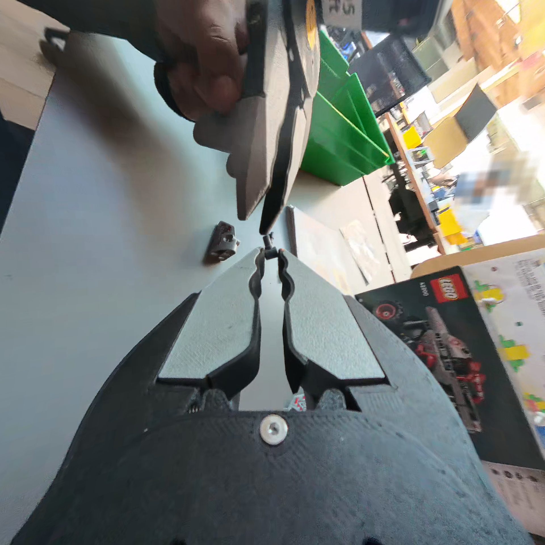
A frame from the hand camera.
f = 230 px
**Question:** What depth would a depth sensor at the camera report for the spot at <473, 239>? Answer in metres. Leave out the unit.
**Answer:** 1.894

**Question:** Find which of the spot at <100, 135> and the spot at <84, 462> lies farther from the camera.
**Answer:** spot at <100, 135>

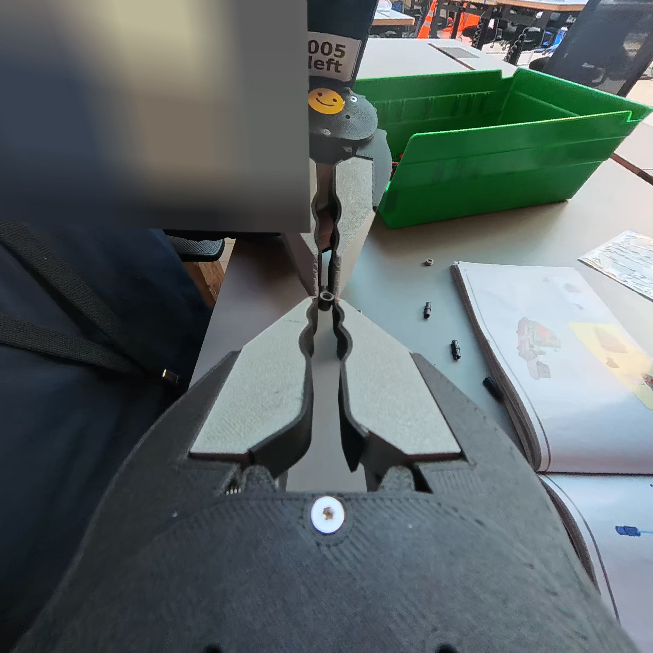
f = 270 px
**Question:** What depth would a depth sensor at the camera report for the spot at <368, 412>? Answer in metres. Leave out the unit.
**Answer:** 0.074

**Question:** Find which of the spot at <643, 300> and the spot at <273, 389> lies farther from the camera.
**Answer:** spot at <643, 300>

